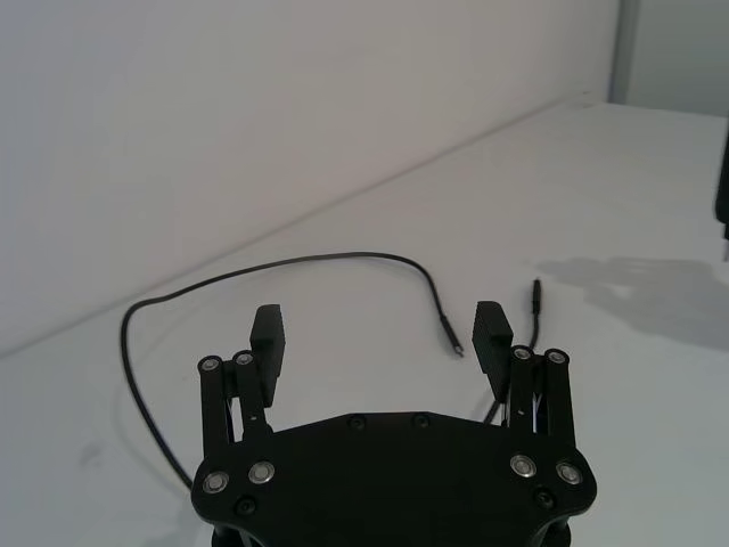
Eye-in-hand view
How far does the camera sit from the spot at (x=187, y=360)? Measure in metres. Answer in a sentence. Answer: Relative to the camera, the spot at (x=187, y=360) sits at a depth of 0.376 m.
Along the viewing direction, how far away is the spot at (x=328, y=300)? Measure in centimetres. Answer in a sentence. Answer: Along the camera's viewing axis, the spot at (x=328, y=300) is 42.2 cm out.
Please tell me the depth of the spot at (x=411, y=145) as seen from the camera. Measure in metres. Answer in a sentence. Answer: The range from the camera to the spot at (x=411, y=145) is 0.623 m.
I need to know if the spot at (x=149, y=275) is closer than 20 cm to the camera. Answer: no
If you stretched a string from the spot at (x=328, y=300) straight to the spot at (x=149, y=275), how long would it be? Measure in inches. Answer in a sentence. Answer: The spot at (x=328, y=300) and the spot at (x=149, y=275) sit about 7.9 in from each other.
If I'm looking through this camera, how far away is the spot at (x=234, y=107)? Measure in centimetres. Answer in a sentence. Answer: The spot at (x=234, y=107) is at a depth of 45.5 cm.
